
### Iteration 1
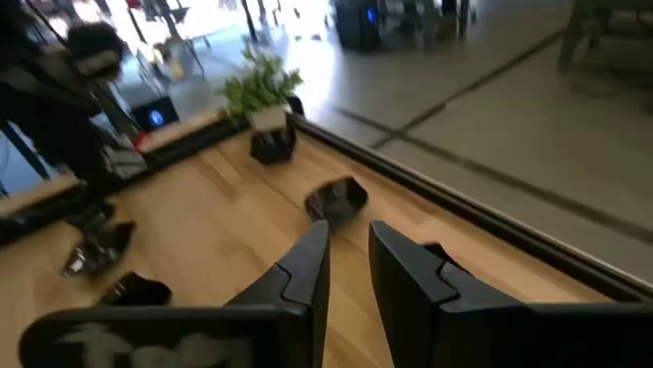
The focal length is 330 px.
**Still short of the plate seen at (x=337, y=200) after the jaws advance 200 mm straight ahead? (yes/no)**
Yes.


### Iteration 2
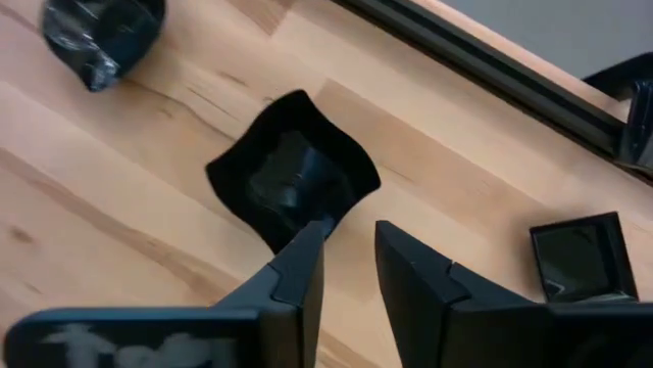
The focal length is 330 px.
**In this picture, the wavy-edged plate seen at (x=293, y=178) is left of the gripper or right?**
Left, that's it.


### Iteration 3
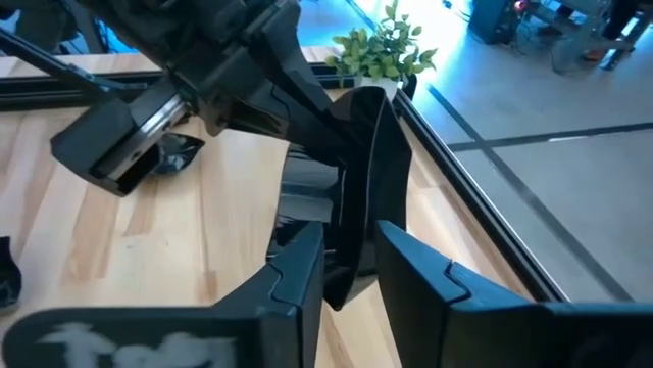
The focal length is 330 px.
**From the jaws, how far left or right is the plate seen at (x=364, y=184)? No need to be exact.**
Probably 6 mm right.

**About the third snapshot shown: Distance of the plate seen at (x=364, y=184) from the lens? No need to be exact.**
I'd say 144 mm.

